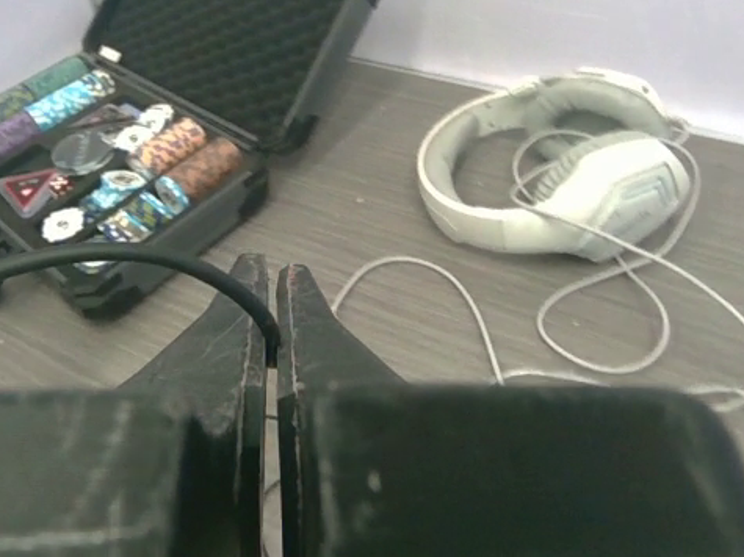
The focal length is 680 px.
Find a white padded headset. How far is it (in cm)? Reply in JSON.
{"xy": [614, 183], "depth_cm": 49.5}
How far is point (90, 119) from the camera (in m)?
0.689
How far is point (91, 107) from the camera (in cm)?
70.8
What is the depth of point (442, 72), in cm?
78.0
